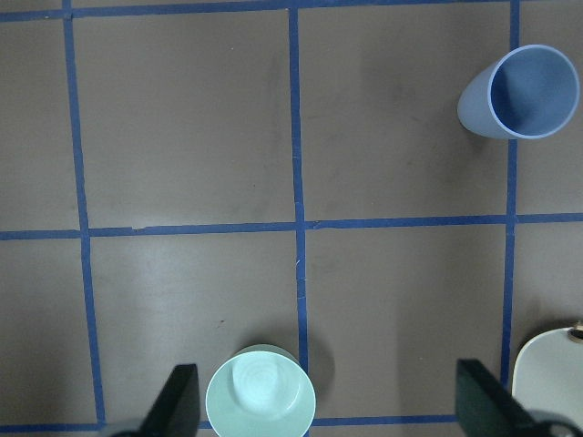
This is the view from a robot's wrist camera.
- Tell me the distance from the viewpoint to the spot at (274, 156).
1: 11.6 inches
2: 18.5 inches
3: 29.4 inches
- 2: 18.5 inches
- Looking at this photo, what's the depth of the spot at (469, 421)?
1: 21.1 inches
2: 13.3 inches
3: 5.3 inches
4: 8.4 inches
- 3: 5.3 inches
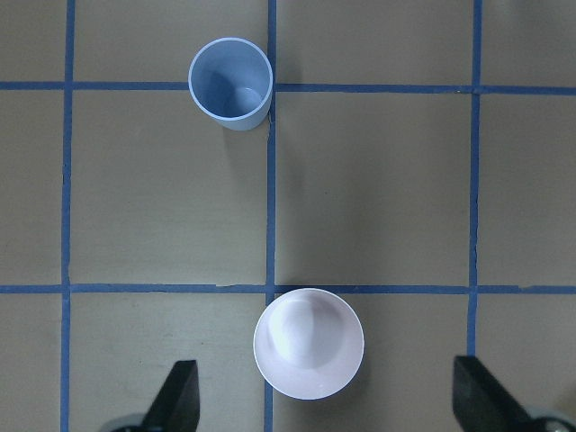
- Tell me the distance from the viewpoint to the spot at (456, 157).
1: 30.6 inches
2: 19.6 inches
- 2: 19.6 inches
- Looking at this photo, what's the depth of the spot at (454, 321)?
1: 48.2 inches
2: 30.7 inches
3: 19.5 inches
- 3: 19.5 inches
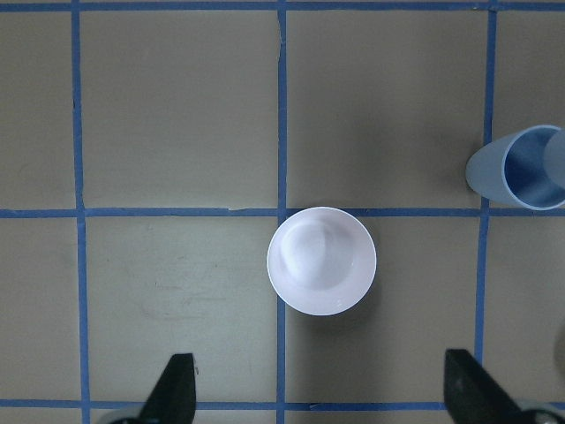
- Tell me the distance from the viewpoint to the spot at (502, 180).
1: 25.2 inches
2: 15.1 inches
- 2: 15.1 inches
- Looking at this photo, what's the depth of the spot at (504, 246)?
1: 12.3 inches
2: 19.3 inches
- 2: 19.3 inches
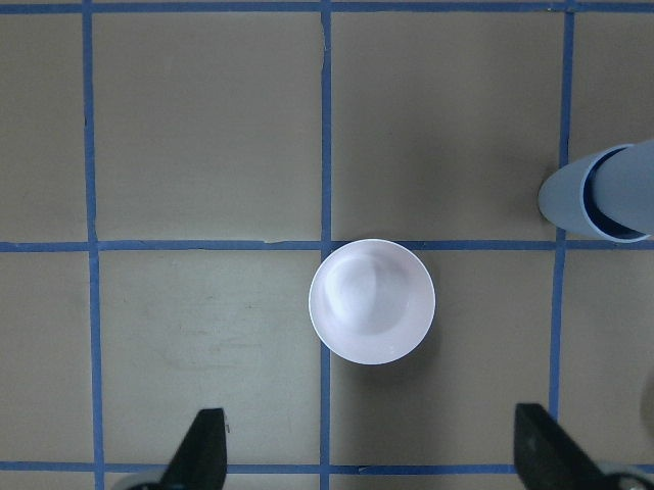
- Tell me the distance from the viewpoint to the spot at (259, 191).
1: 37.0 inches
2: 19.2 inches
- 2: 19.2 inches
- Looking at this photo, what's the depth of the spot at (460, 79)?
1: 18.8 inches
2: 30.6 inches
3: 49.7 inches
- 1: 18.8 inches
